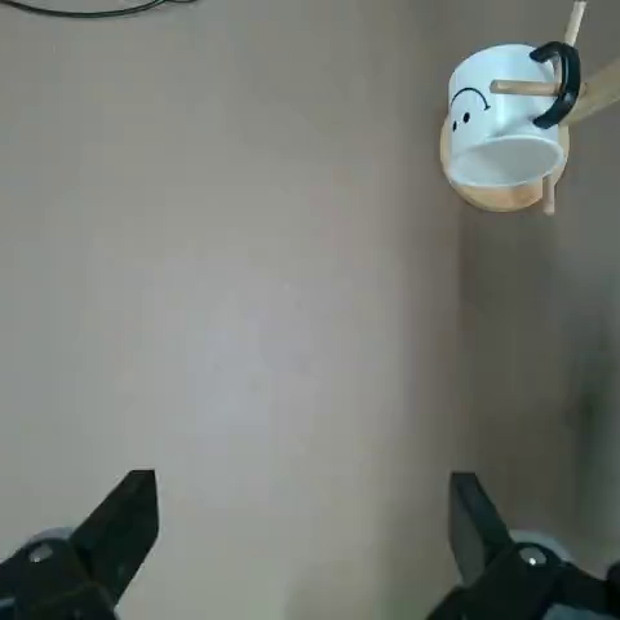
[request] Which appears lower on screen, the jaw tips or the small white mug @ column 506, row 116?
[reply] The jaw tips
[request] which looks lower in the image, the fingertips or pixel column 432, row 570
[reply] Pixel column 432, row 570
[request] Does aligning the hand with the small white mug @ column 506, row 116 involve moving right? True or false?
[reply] True
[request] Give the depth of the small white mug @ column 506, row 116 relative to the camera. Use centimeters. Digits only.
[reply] 39.3
